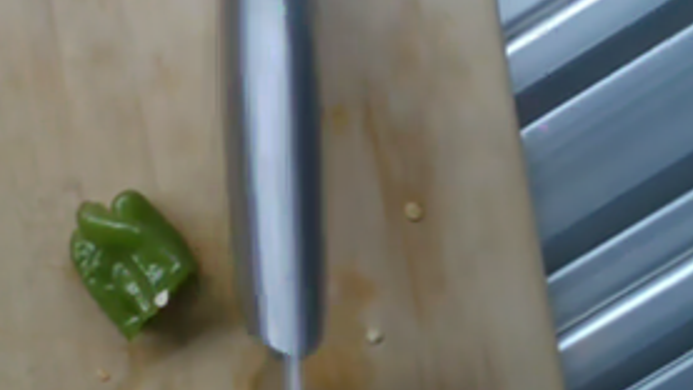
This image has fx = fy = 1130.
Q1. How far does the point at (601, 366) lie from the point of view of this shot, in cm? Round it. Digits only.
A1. 32

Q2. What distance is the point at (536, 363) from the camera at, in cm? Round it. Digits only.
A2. 30

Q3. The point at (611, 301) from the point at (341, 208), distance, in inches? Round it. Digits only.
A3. 3

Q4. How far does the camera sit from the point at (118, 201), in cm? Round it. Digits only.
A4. 29

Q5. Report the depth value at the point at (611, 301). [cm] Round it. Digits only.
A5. 32

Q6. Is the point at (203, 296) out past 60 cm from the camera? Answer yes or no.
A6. no

